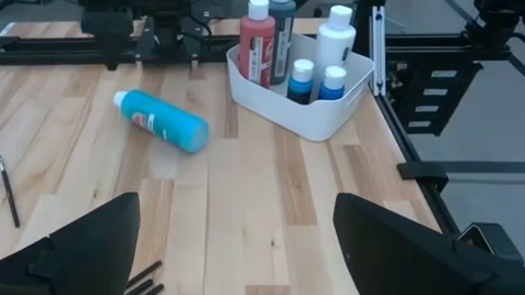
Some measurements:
The white tray at (320, 126) — left of the gripper or not?
=> Nope
What's the forward offset of the white tray at (320, 126) from the fingertips along the tool axis? Measure in millimeters. Just the number.
=> 387
